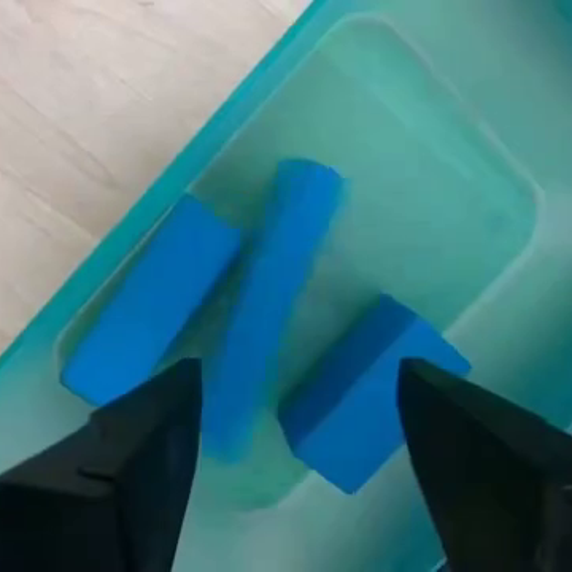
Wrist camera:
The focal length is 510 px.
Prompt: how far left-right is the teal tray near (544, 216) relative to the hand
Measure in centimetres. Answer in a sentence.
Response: The left/right gap between the gripper fingers and the teal tray near (544, 216) measures 9.9 centimetres right.

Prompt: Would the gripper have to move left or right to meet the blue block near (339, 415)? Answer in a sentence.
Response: From the hand's current position, the blue block near (339, 415) is to the right.

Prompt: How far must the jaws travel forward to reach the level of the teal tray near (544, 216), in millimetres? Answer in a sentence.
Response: The forward distance from the fingertips along the tool axis to the teal tray near (544, 216) is 95 millimetres.

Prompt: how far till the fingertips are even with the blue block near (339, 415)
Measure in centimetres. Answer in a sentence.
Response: Moving straight along its axis, the tool tip reaches the level of the blue block near (339, 415) after 4.5 centimetres.

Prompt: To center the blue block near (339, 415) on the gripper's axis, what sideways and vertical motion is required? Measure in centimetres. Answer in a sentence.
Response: To center the blue block near (339, 415) on the tool axis, the gripper moves 1.7 centimetres right and 4.1 centimetres down.

